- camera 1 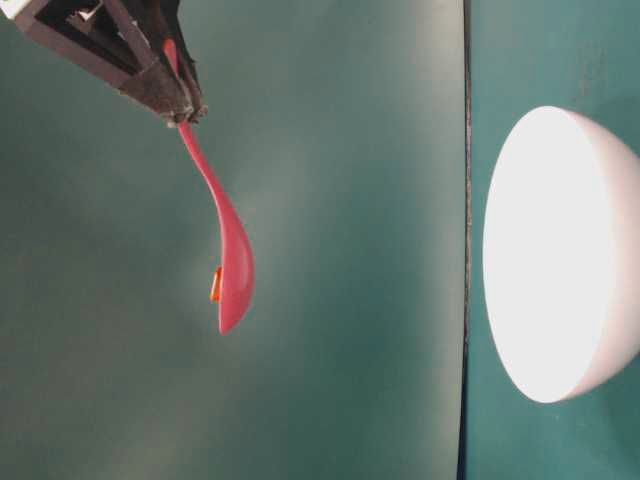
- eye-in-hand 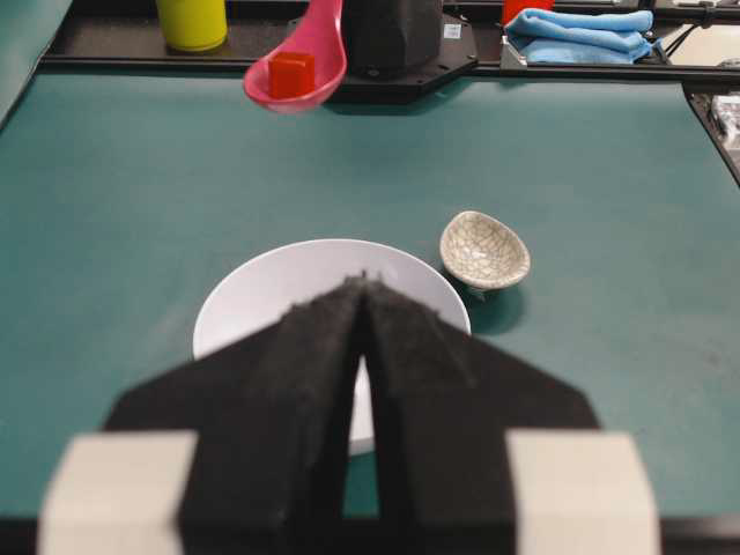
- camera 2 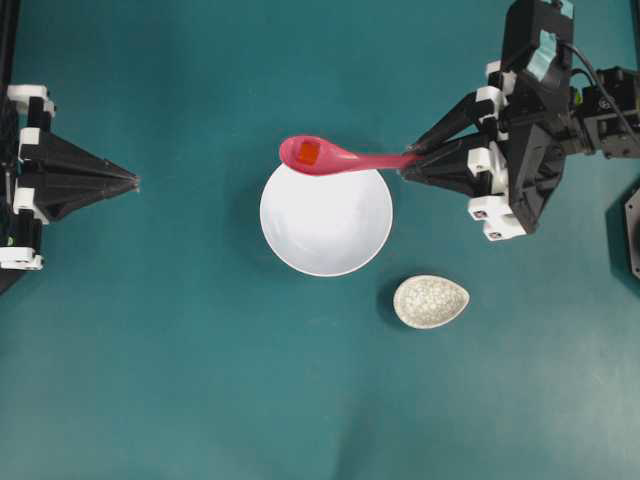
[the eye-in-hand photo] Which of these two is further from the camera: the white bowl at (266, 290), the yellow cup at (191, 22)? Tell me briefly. The yellow cup is farther.
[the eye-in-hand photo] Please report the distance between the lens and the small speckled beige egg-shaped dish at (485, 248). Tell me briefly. Looks like 490 millimeters.
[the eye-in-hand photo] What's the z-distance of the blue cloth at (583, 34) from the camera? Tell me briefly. Maybe 801 millimeters.
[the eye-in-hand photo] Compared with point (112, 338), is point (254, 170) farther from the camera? Yep
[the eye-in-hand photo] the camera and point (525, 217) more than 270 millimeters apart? Yep
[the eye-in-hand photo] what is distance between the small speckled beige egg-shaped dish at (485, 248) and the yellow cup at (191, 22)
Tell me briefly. I get 452 millimeters.
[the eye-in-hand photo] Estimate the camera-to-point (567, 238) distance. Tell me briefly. It's 532 millimeters away.
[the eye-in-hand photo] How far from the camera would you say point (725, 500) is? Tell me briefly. Depth: 363 millimeters.
